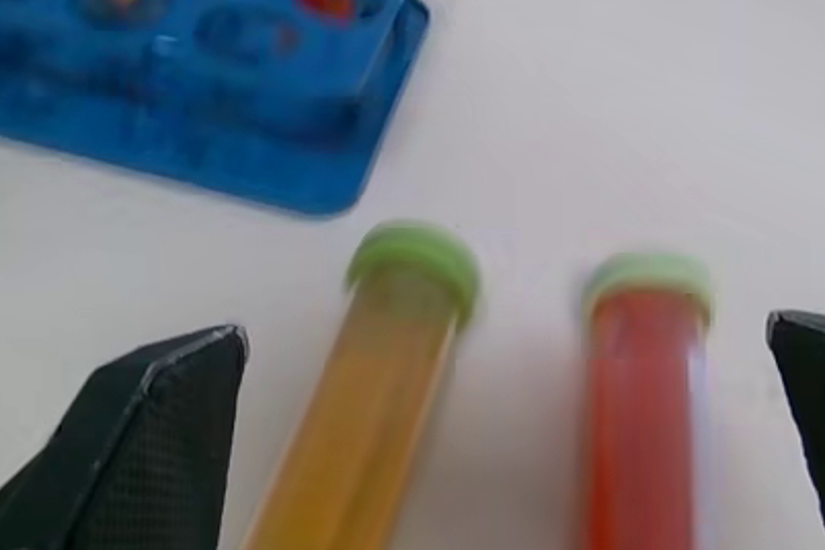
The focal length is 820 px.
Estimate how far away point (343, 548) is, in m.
0.157
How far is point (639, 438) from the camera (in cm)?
17.8
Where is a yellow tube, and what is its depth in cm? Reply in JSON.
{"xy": [317, 542], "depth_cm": 15.6}
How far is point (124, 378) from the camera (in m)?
0.077
